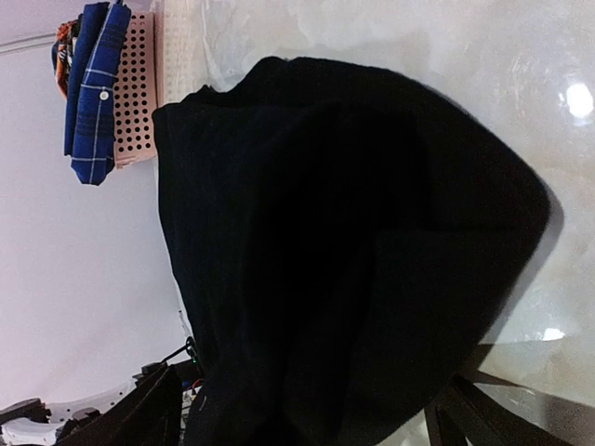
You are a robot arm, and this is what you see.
quick q: pixel (x=415, y=326) under 0.1 meters from the cam?
[A] Yes
[B] No
A

Range to pixel (x=144, y=429)?
[A] 0.046 meters
[B] 0.067 meters
[C] 0.032 meters
B

Less than 1.4 meters from the camera: is that where pixel (x=126, y=254) is?
[A] No
[B] Yes
B

Which is nearer to us in this shot, pixel (x=386, y=292) or pixel (x=155, y=313)?
[A] pixel (x=155, y=313)
[B] pixel (x=386, y=292)
B

Looking at this photo, what's the depth of pixel (x=78, y=106)?
[A] 1.626 meters
[B] 0.353 meters
[C] 0.165 meters
[D] 0.758 meters
B

Tell me the distance from the viewpoint to pixel (x=61, y=390).
[A] 1.153 meters
[B] 0.595 meters
[C] 0.307 meters
B

What's the distance between pixel (x=78, y=106) and pixel (x=61, y=390)?
[A] 0.731 meters
[B] 1.382 meters
A

